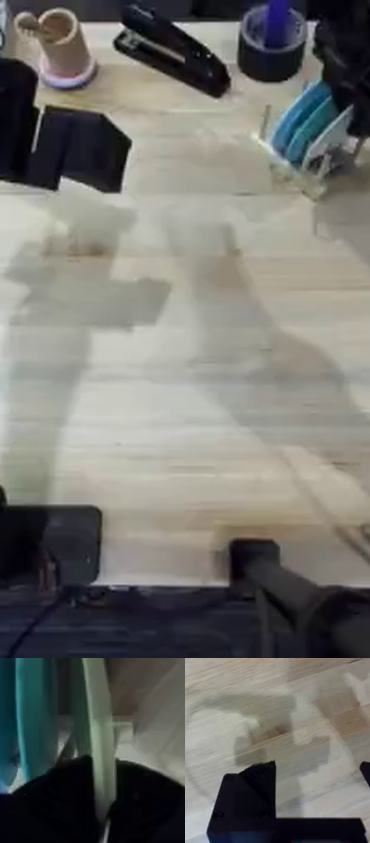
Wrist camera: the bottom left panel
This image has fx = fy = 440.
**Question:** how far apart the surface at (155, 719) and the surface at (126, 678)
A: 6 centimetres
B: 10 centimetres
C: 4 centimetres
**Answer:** C

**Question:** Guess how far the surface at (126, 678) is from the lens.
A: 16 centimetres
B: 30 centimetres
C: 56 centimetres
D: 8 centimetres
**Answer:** B

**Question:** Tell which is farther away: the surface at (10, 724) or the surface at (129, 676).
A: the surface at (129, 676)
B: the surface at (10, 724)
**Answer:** A

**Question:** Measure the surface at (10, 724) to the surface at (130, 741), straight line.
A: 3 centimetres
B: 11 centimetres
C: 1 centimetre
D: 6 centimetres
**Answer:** B

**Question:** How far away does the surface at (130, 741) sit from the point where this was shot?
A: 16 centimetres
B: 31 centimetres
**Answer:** B

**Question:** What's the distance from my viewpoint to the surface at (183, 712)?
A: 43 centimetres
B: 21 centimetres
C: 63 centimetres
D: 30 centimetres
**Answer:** D

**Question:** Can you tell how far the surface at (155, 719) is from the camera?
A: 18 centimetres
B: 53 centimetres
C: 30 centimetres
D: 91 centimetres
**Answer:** C

